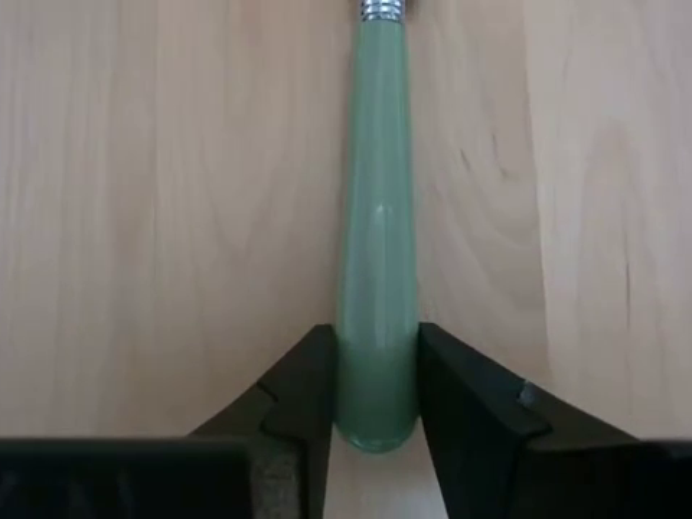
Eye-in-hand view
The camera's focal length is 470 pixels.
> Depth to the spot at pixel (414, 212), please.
Approximately 0.111 m.
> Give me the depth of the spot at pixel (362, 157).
Looks like 0.103 m.
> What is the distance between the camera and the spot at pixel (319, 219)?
That's 0.109 m.
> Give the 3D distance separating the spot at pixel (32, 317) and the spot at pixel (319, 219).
About 0.069 m.
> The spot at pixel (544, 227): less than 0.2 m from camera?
Yes
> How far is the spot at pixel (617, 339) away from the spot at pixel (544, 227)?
About 0.031 m.
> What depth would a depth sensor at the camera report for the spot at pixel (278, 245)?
About 0.108 m from the camera.
